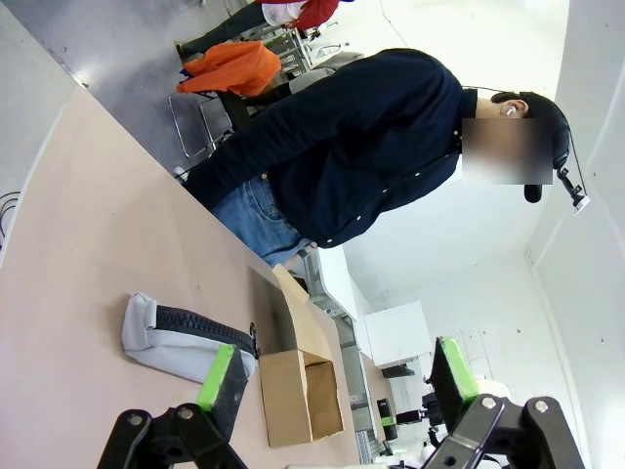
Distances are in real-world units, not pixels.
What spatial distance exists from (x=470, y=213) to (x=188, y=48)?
263.2cm

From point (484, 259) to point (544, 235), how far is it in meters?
0.72

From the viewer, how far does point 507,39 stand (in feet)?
6.83

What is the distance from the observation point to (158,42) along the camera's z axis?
211.1 cm

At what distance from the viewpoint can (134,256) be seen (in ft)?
1.39

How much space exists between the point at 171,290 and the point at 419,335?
2.33 meters

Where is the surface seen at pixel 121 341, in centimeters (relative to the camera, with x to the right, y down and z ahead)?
(-22.2, 11.7, 35.5)

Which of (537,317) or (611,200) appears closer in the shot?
(611,200)

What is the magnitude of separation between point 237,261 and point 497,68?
266.2cm

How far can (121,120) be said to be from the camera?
1598 mm

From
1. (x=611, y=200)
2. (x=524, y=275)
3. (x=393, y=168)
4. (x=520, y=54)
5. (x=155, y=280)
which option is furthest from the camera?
(x=524, y=275)

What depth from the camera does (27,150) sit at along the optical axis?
0.28 metres

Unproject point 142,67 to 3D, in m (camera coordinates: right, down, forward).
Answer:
(-1.079, -1.082, 1.862)

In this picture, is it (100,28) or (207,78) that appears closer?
(100,28)

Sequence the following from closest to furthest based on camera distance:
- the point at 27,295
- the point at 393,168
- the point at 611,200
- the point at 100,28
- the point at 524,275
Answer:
1. the point at 27,295
2. the point at 393,168
3. the point at 100,28
4. the point at 611,200
5. the point at 524,275

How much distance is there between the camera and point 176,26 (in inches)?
94.88

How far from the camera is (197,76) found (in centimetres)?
205.4

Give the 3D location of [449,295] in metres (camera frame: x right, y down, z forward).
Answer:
(1.412, 0.577, 3.451)

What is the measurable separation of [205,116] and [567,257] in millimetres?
3193

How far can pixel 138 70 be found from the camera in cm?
182.0

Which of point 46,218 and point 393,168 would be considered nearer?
point 46,218

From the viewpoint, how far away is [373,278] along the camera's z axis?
11.689 feet

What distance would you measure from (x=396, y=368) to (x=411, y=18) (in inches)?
105.27
